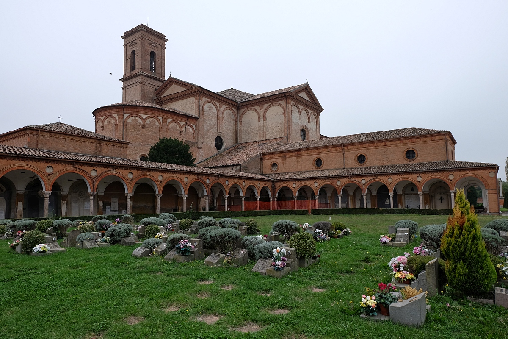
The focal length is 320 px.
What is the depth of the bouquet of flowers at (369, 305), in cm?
452.0
